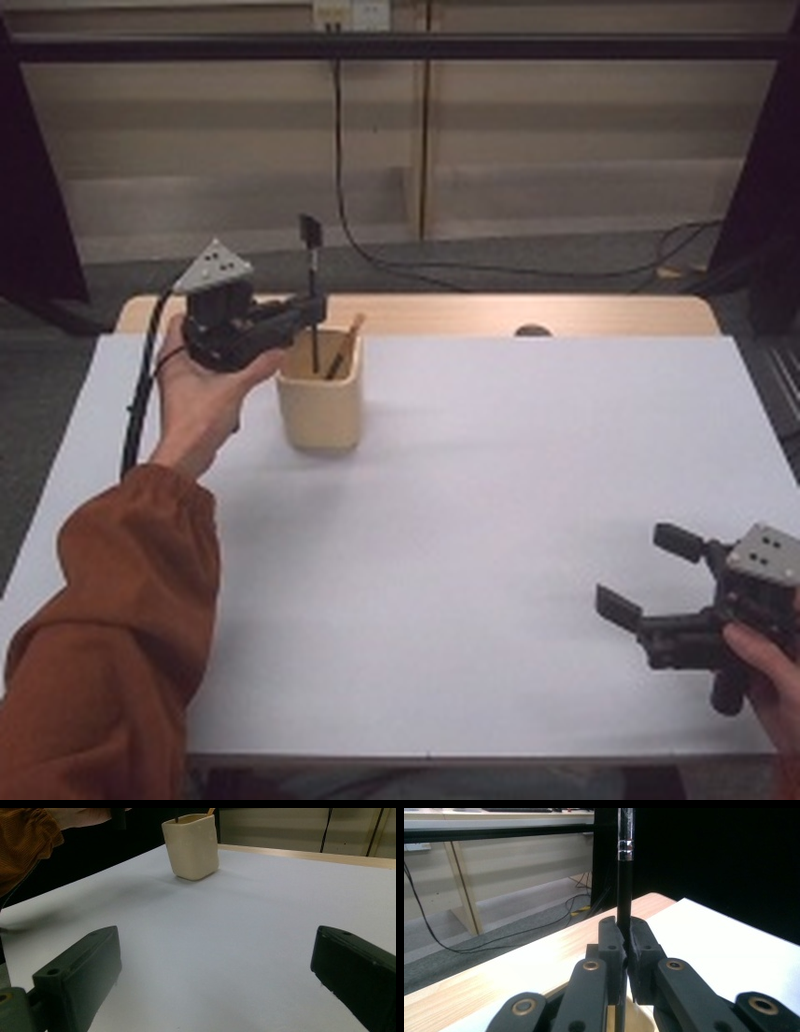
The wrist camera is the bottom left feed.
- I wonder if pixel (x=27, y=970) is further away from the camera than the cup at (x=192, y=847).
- no
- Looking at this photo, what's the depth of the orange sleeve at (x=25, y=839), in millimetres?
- 297 mm
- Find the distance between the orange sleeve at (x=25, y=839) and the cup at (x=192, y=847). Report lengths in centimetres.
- 25.3 cm
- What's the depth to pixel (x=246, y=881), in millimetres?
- 373 mm
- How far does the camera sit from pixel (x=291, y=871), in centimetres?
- 37.9 cm
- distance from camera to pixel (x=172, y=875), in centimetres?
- 45.5 cm
